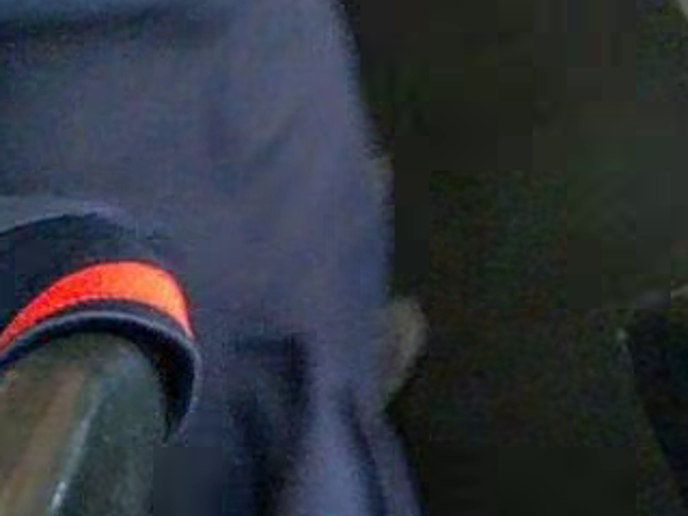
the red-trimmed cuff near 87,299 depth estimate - 9.2cm
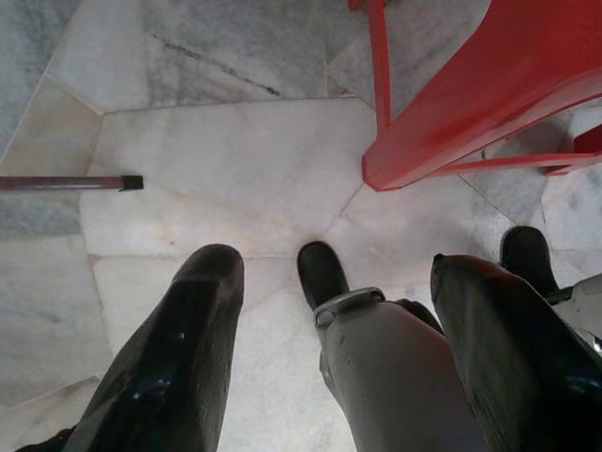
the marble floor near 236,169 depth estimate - 62.9cm
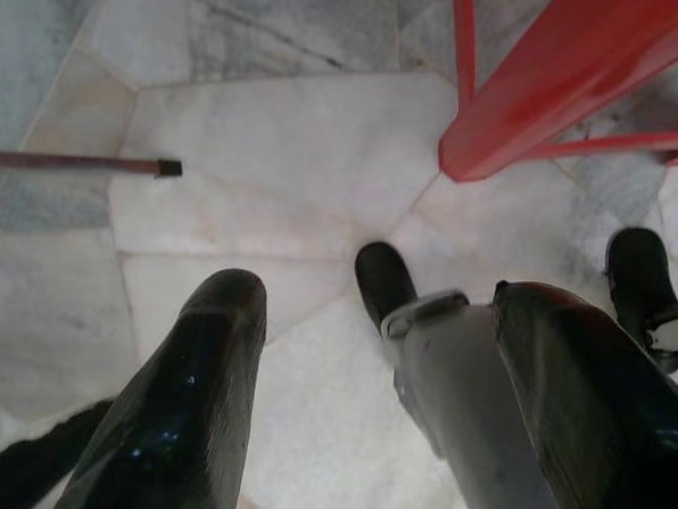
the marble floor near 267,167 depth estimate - 64.2cm
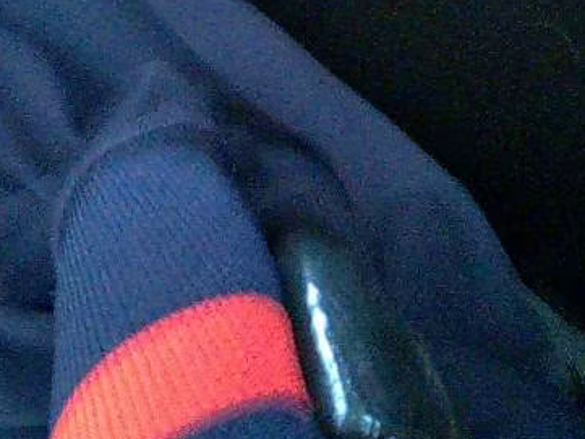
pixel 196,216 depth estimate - 6.8cm
